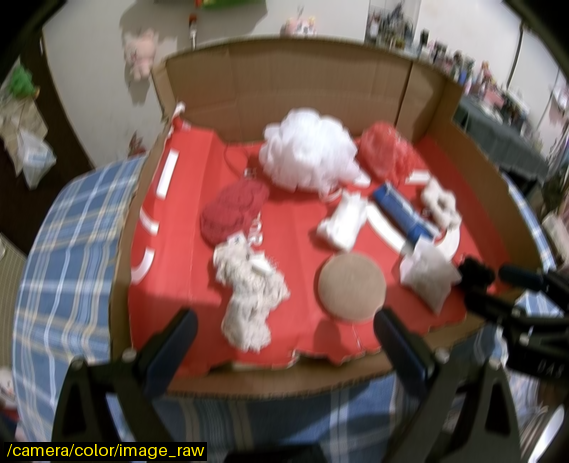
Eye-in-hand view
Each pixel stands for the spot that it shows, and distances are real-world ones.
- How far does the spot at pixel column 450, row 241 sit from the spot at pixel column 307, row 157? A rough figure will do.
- 18 cm.
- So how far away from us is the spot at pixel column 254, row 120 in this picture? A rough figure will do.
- 23 cm.
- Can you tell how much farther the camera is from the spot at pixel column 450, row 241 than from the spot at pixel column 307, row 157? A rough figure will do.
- 3 cm.
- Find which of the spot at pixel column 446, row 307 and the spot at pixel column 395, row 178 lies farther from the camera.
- The spot at pixel column 395, row 178.
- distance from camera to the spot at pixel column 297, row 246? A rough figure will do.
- 18 cm.
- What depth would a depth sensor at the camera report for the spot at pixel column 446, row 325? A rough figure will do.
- 13 cm.
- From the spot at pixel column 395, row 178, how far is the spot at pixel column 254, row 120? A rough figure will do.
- 18 cm.
